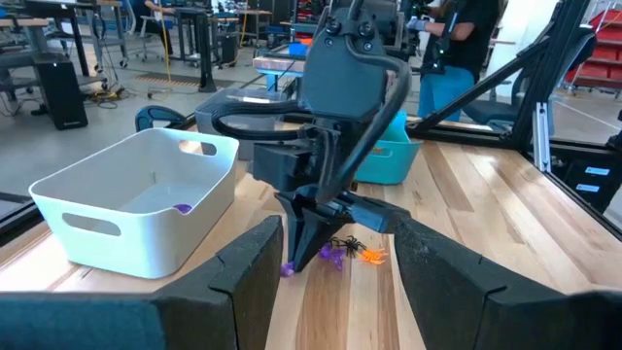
After flipping this image so left swaps with right, is the white bin at [107, 199] on the left or right?
Answer:
right
Say someone nudges the white bin at [107, 199] straight away from the middle of the picture. Would it slide right or left?
Answer:
left
